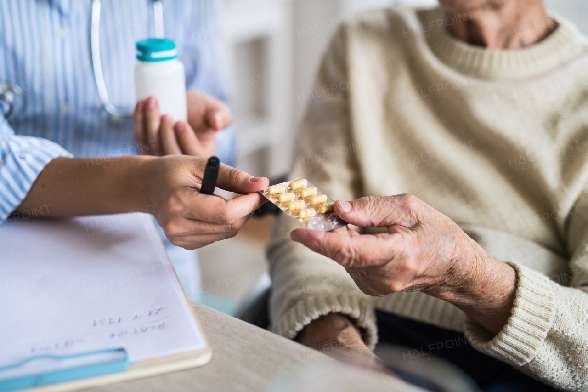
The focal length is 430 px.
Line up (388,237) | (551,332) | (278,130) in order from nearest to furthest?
(388,237), (551,332), (278,130)

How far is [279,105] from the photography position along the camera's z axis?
7.23 ft

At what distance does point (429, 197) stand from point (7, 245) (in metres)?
0.68

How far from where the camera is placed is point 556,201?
28.4 inches

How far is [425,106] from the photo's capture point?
87 cm

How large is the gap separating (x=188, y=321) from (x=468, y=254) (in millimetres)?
345

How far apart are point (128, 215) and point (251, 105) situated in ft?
5.50

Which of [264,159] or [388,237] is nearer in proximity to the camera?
[388,237]

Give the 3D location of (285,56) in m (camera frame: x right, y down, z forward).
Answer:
(-0.04, -0.69, 2.13)

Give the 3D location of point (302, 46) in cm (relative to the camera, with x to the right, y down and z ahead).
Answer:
(4, -75, 215)

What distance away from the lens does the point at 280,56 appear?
209 cm

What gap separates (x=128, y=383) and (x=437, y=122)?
2.34ft

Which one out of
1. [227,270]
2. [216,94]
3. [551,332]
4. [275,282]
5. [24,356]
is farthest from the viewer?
[227,270]

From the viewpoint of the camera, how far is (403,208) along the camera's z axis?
0.51 meters

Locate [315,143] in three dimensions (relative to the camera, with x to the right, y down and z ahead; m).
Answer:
(0.04, -0.11, 0.90)

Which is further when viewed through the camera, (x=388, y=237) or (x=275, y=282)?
(x=275, y=282)

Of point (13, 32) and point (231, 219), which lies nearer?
point (231, 219)

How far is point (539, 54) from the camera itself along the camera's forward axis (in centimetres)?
78

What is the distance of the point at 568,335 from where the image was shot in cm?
55

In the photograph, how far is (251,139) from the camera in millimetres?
2092

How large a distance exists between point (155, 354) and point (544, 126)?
731 mm

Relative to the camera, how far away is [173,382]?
0.37 metres

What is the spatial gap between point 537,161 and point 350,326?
1.42ft
